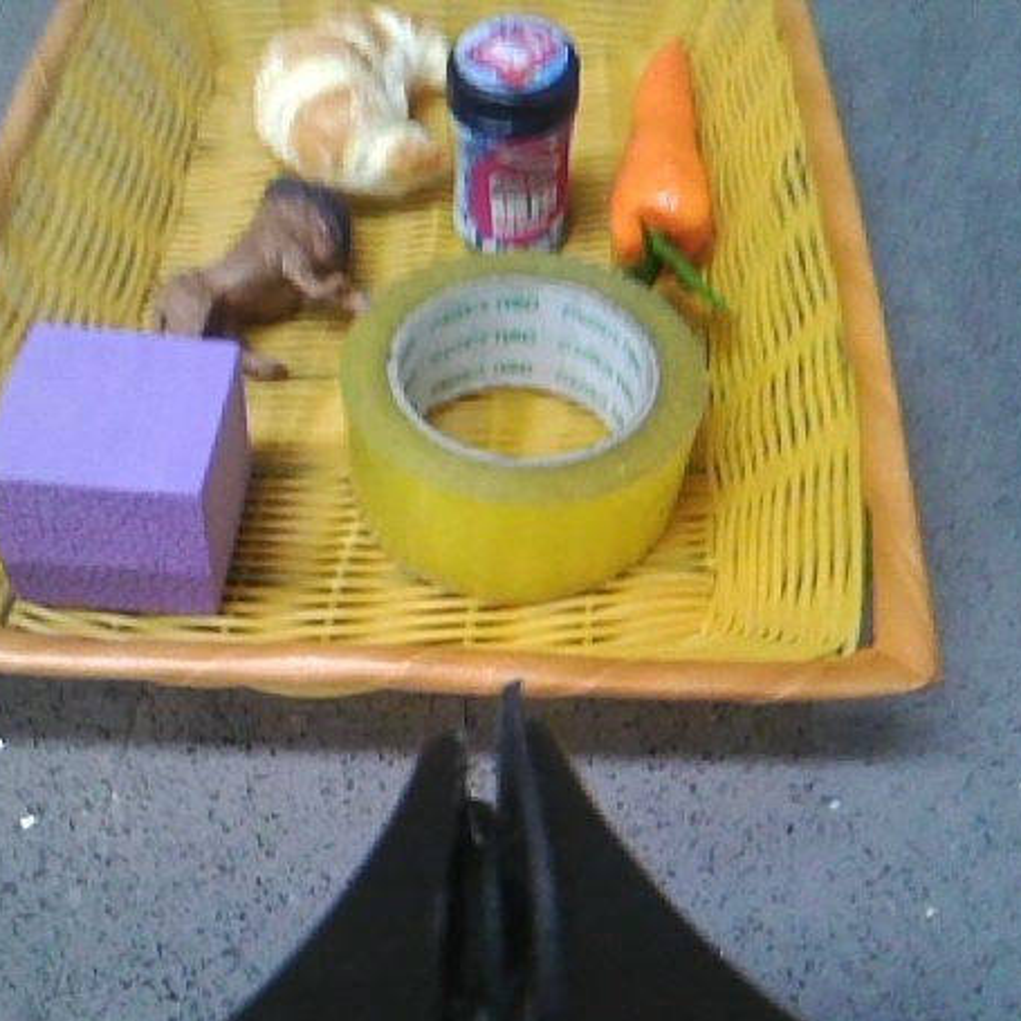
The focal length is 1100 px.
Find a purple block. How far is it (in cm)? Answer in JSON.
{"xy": [111, 461], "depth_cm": 29.1}
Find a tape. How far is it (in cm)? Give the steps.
Pixel: (490, 526)
Edges: (351, 448), (703, 404)
Apparent span = sqrt((703 - 351)^2 + (448 - 404)^2) = 355 px
Physical span: about 10.5 cm
Depth = focal length * physical span / apparent span = 1100 * 10.5 / 355 = 32.5 cm
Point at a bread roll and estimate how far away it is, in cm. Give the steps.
Pixel: (335, 79)
Edges: (254, 102), (409, 102)
Apparent span = 409 - 254 = 155 px
Physical span: about 6.3 cm
Depth = focal length * physical span / apparent span = 1100 * 6.3 / 155 = 44.7 cm
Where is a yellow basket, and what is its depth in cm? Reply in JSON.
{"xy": [779, 589], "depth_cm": 31.5}
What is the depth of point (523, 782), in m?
0.098
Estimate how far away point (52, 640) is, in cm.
26.4
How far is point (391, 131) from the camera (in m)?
0.436
